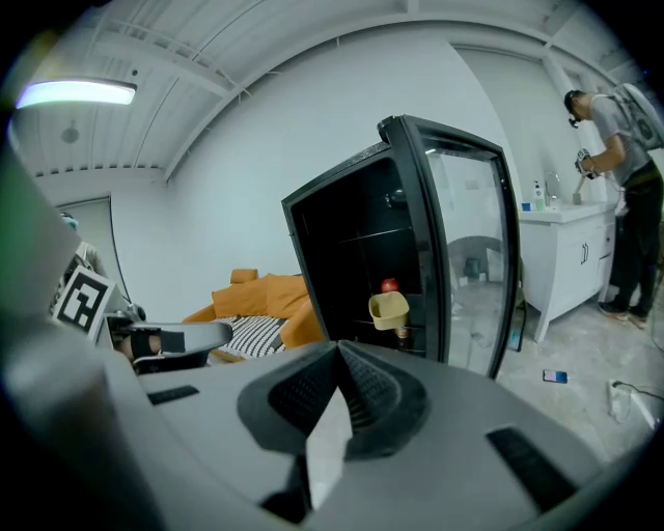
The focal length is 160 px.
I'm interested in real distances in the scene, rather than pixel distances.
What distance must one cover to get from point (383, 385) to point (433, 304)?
203 mm

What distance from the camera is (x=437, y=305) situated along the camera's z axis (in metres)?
0.211

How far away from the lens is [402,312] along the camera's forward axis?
16.01 inches

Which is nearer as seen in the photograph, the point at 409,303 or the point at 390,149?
the point at 390,149

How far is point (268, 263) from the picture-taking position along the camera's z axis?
143.0 centimetres

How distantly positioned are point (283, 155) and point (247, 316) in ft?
5.027

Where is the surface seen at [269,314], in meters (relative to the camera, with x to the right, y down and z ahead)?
(-0.578, 0.436, 1.263)

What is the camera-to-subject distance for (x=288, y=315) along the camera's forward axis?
1.134 metres

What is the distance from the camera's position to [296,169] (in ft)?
3.712

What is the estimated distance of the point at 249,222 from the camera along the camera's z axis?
4.578ft

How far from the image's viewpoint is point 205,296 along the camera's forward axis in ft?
6.446

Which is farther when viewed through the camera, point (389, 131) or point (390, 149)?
point (390, 149)

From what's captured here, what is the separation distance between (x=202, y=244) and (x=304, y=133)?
6.110 ft

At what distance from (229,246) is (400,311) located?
1.815 meters

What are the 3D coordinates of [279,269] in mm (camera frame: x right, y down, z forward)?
(-522, 43, 1402)

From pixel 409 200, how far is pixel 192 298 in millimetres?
3251

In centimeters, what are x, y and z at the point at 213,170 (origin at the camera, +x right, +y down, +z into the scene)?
(-147.3, -112.8, 143.0)

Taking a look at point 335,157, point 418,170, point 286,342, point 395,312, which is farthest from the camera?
point 335,157

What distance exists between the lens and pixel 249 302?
4.532 ft

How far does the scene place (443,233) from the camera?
18.8cm

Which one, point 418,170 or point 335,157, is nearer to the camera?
point 418,170

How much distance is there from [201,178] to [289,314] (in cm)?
209.0

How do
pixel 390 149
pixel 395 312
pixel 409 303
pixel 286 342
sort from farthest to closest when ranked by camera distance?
pixel 286 342 → pixel 409 303 → pixel 395 312 → pixel 390 149
